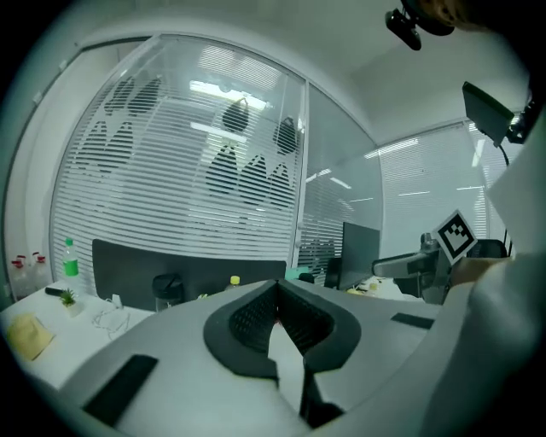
Operator: Camera distance of the blinds located at (171, 171) (inches)?
Robot: Estimated at 16 in.
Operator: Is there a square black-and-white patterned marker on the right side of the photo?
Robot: Yes, there is a black-and-white square marker on the right.
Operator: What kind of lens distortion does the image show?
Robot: Wide-angle fisheye distortion with dark corners
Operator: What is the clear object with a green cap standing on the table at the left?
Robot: A plastic bottle
